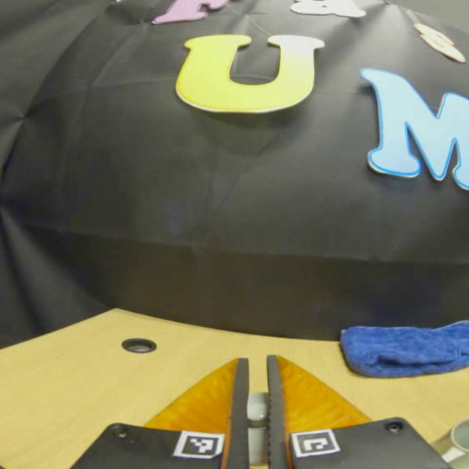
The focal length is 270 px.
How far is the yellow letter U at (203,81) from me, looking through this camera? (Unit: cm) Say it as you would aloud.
forty-nine centimetres
